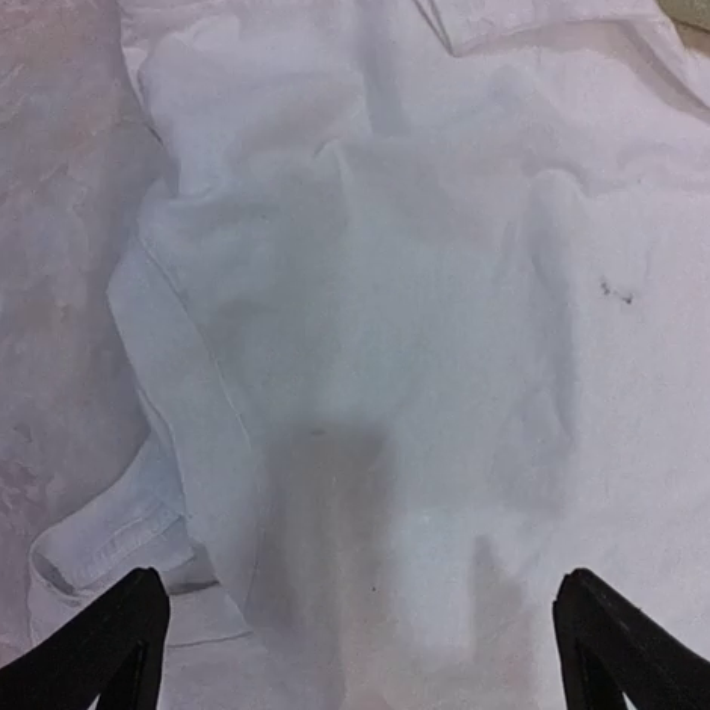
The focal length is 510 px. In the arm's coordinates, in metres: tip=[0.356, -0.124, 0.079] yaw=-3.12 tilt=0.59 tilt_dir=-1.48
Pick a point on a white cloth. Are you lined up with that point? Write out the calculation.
White cloth: at (478, 295)
Spot straight below the gripper: (370, 528)
Error right in the image ~ 0.038 m
Error up in the image ~ 0.080 m
Image right, in the arm's axes = (cos(yaw), sin(yaw)) = (cos(-3.12), sin(-3.12)) = (-1.000, -0.022)
Image up, in the arm's axes = (-sin(yaw), cos(yaw)) = (0.022, -1.000)
Move = error right * image right + error up * image up = 0.038 * (-1.000, -0.022) + 0.080 * (0.022, -1.000) = (-0.036, -0.081) m
New position = tip + move = (0.356, -0.124) + (-0.036, -0.081) = (0.320, -0.205) m
Distance to move = sqrt((-0.036)**2 + (-0.081)**2) = 0.089 m
Lined up (within 0.02 m)? 0.089 >= 0.02, so no
